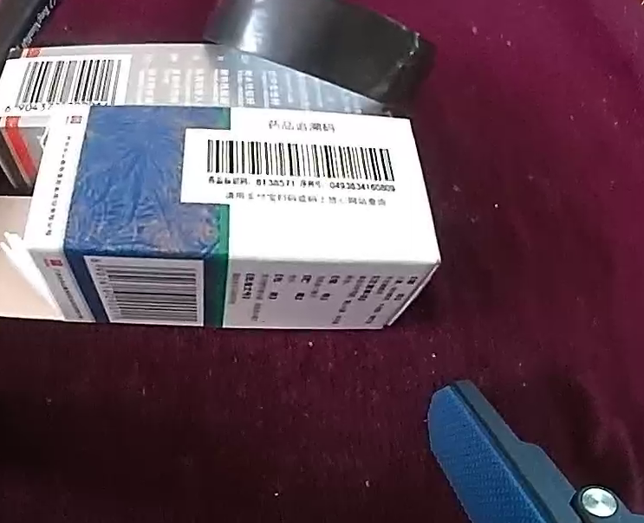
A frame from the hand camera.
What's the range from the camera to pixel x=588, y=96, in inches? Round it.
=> About 7 in.
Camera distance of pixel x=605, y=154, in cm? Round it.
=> Somewhere near 17 cm.
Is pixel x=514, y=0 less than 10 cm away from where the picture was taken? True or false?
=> False
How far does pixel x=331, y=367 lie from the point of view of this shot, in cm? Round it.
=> Roughly 12 cm from the viewpoint.
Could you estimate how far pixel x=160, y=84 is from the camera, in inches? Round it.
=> About 4 in from the camera.
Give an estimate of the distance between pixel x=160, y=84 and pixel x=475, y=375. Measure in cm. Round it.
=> I get 10 cm.
